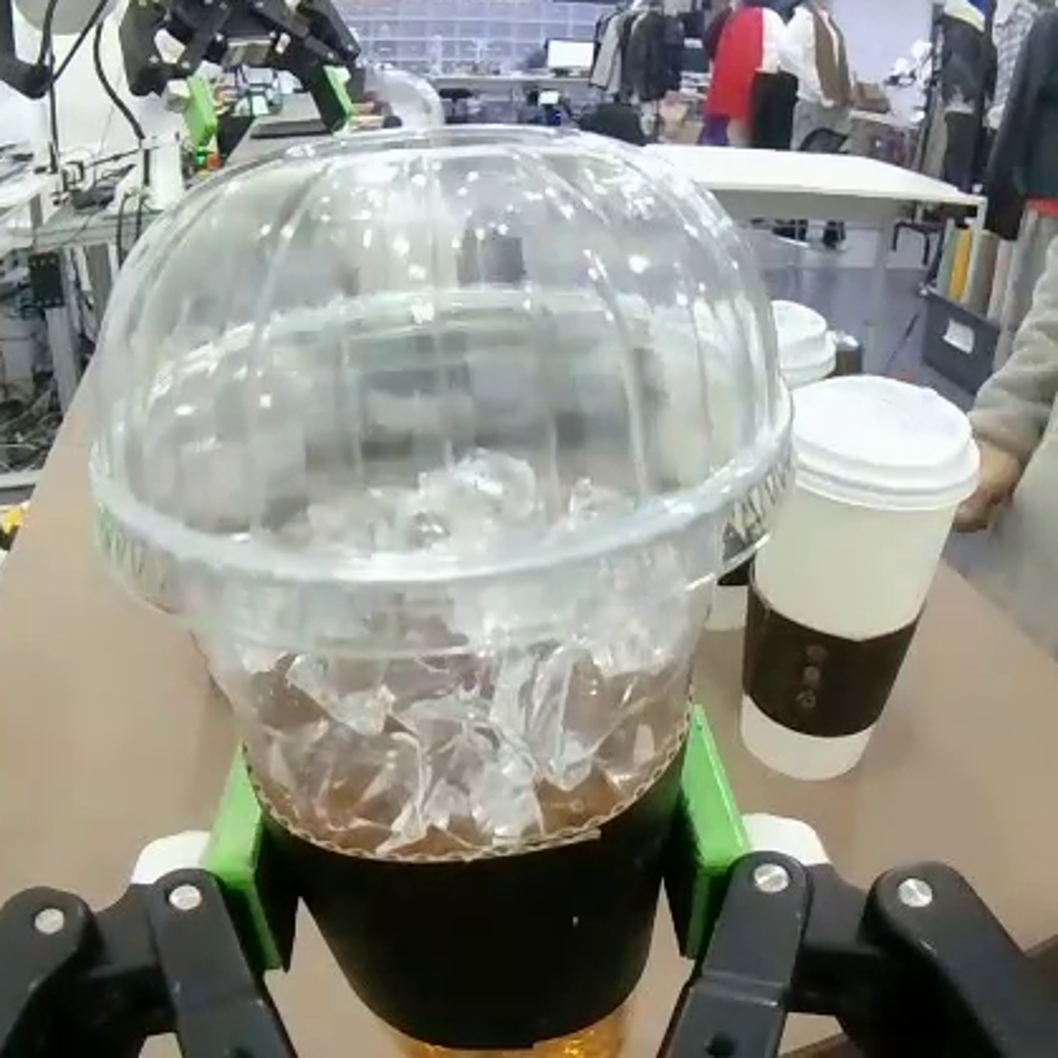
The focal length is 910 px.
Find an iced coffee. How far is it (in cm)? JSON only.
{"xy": [445, 607], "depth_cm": 8.0}
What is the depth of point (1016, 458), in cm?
58.9
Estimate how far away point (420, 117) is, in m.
2.298
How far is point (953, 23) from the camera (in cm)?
371.7
